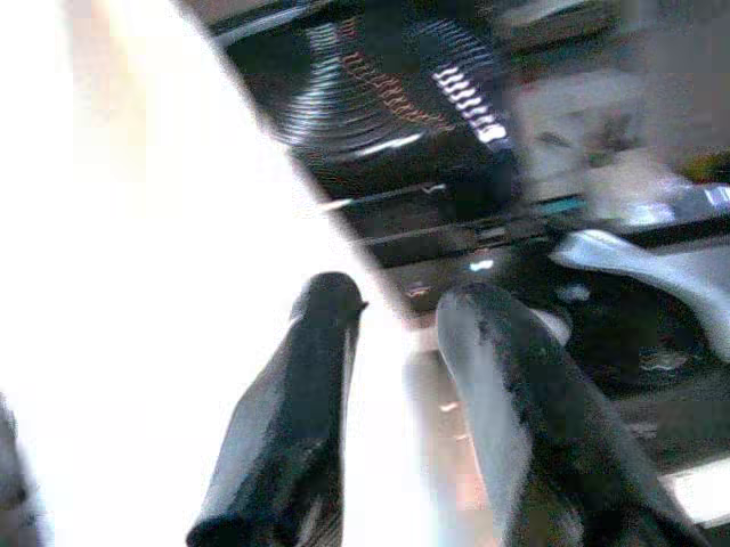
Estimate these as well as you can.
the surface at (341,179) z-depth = 65.9 centimetres.
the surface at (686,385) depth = 35.1 centimetres.
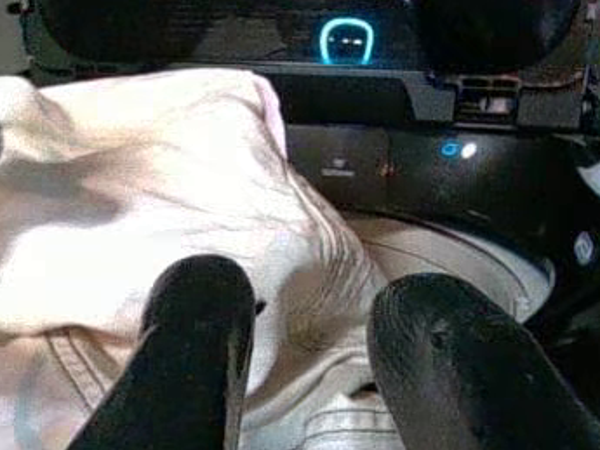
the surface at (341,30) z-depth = 58.7 centimetres.
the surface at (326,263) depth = 28.1 centimetres.
